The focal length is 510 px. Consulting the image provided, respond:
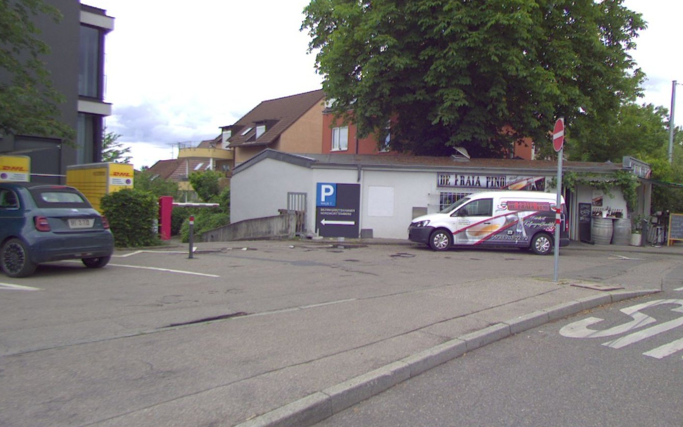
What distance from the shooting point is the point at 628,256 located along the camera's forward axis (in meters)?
14.7

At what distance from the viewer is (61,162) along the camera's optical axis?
58.8ft

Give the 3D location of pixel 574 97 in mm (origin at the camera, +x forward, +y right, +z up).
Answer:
(21369, 10169, 4855)

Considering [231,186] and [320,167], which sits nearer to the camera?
[320,167]

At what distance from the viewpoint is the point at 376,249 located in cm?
1428

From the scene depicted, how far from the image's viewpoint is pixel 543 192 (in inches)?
575

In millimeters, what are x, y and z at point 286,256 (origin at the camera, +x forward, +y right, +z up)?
(12119, -1289, -979)

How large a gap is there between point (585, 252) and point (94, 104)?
19.5m

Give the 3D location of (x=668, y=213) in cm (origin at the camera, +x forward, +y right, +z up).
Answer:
(2150, 1448, 1)

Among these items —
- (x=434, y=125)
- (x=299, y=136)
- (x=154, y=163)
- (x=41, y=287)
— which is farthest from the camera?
(x=154, y=163)

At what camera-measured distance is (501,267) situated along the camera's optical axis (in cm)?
1108

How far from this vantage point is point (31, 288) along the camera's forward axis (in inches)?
299

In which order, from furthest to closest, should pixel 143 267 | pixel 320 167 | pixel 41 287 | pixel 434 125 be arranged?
pixel 434 125 > pixel 320 167 > pixel 143 267 > pixel 41 287

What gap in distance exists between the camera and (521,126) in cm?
2129

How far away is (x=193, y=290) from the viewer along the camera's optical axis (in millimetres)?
7840

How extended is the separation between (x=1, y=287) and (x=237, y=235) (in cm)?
1209

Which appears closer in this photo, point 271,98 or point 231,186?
point 231,186

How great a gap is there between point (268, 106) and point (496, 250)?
36.0 m

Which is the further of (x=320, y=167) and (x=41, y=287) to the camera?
(x=320, y=167)

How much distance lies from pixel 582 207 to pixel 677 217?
12.8ft

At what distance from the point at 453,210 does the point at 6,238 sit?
10.6 metres

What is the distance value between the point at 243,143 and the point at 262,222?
77.4ft

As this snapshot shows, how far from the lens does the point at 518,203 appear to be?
14528mm
